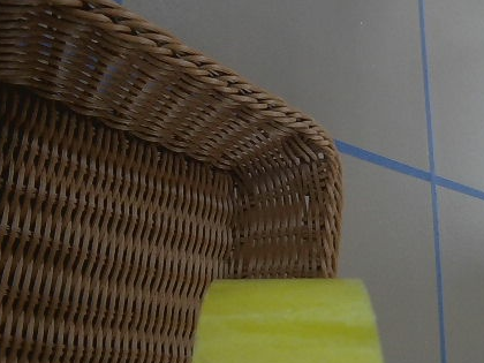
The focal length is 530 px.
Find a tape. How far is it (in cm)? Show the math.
Location: (288, 357)
Edges: (194, 356), (380, 356)
Span in the image = 380 - 194 = 186 px
Physical span ≈ 4.2 cm
Depth = focal length · physical span / span in the image = 530 · 4.2 / 186 = 12.0 cm
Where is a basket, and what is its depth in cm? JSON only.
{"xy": [75, 168], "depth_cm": 27.7}
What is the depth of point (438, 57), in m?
0.642
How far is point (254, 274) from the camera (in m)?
0.334
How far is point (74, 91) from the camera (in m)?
0.272
